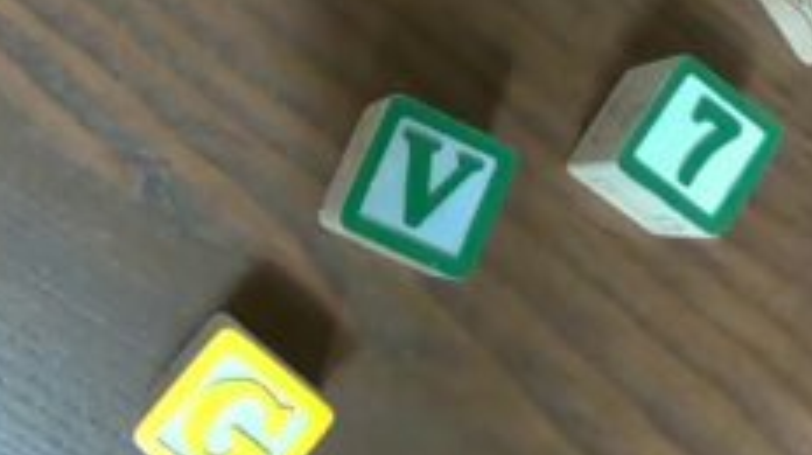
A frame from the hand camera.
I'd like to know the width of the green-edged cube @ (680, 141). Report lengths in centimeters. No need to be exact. 4cm
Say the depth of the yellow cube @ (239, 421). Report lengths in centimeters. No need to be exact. 23cm
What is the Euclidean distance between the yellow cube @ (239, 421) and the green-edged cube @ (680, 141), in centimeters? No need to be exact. 11cm
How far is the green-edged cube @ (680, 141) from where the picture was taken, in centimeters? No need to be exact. 24cm
